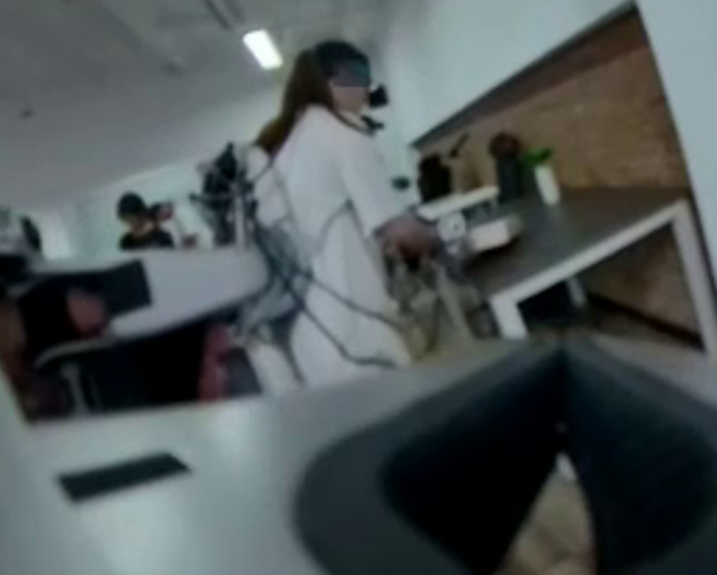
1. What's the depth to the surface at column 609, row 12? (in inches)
37.1 in
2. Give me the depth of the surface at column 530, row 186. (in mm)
2435 mm
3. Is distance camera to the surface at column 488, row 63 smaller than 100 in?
Yes
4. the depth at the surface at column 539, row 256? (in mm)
1253 mm
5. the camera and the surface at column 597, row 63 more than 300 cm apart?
No
